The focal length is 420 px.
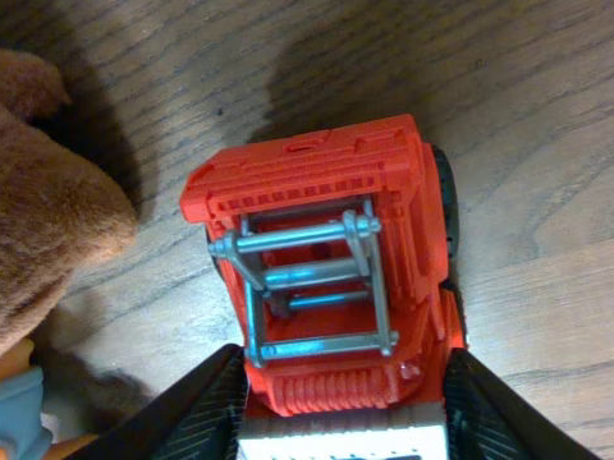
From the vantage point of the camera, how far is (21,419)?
0.15 m

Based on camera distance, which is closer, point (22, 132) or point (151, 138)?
point (22, 132)

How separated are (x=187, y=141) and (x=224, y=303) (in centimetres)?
5.8

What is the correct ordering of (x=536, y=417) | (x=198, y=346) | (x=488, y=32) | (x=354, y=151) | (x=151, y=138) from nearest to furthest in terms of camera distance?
(x=536, y=417), (x=354, y=151), (x=488, y=32), (x=151, y=138), (x=198, y=346)

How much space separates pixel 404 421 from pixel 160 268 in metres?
0.10

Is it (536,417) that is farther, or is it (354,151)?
(354,151)

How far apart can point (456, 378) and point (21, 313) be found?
97mm

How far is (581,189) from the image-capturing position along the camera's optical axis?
118mm

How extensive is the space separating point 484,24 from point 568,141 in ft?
0.14

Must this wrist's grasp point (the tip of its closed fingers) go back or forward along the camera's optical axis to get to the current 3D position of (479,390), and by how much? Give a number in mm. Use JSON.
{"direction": "back", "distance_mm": 25}

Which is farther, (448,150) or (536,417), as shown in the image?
(448,150)

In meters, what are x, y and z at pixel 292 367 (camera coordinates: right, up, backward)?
(-0.003, -0.026, -0.079)

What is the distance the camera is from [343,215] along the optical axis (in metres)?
0.07

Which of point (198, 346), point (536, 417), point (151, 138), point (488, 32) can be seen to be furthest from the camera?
point (198, 346)

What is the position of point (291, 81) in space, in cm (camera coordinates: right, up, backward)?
(-0.4, 4.2, -11.8)

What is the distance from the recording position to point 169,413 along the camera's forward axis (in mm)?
64

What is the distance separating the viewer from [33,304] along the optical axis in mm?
102

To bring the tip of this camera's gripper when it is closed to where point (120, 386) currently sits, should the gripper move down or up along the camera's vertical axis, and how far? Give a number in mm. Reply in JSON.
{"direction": "down", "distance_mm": 29}

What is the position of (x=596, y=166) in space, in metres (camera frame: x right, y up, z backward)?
(0.085, 0.019, -0.115)

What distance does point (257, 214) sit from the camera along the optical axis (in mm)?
82

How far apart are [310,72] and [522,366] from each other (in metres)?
0.12

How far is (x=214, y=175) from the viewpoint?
8.8 cm

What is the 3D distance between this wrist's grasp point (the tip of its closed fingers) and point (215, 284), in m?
0.07

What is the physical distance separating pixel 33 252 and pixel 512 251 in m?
0.13

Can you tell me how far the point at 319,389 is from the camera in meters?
0.08

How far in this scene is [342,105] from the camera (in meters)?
0.12

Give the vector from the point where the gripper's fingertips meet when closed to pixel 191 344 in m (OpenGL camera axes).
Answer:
(-0.051, -0.009, -0.066)
